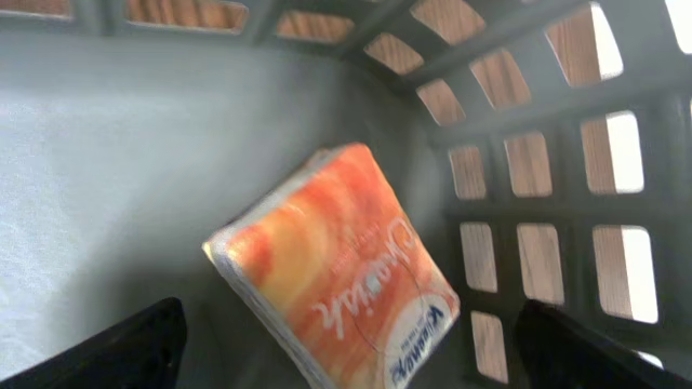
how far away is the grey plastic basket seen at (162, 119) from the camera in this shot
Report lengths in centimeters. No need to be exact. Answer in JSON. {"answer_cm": 10}
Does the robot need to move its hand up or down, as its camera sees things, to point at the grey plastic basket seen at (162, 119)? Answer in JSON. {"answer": "up"}
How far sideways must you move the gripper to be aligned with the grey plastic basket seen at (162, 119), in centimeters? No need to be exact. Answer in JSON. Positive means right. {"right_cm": -5}
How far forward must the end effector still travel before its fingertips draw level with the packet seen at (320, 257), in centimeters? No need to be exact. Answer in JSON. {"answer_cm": 1}
